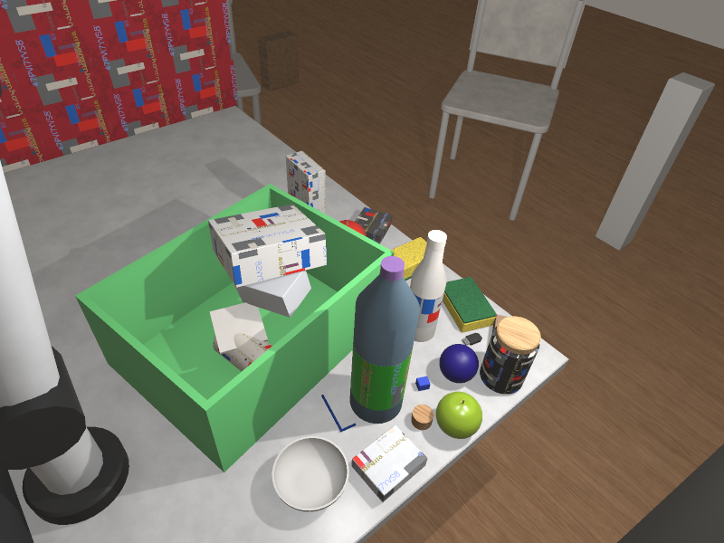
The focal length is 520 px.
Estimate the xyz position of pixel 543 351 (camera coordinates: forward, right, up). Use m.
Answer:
(0.960, 0.335, -0.148)

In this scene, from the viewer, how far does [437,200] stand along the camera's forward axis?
242.7 centimetres

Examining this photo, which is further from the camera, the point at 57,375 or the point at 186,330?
the point at 186,330

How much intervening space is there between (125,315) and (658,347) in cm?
176.2

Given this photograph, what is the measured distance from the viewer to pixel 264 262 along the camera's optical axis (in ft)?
2.681

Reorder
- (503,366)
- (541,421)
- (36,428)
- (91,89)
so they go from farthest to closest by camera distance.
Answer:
(541,421)
(91,89)
(503,366)
(36,428)

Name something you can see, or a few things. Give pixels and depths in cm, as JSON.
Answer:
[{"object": "ball", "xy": [459, 363], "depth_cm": 85.8}, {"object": "bottle", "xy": [383, 344], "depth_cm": 69.5}, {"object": "box", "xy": [388, 462], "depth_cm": 76.3}]

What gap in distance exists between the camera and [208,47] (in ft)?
4.712

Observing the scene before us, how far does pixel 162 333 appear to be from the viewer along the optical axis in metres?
0.943

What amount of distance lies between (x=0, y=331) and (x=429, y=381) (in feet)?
2.012

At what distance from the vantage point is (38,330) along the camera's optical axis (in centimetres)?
53.7

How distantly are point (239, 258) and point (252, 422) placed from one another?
0.245 meters

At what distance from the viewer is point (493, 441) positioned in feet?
5.098

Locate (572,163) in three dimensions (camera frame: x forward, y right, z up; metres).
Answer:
(2.727, 1.104, 0.568)

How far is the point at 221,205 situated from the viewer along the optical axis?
48.38 inches

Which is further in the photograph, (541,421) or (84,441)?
(541,421)

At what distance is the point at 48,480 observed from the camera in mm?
666

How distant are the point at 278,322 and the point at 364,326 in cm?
32.8
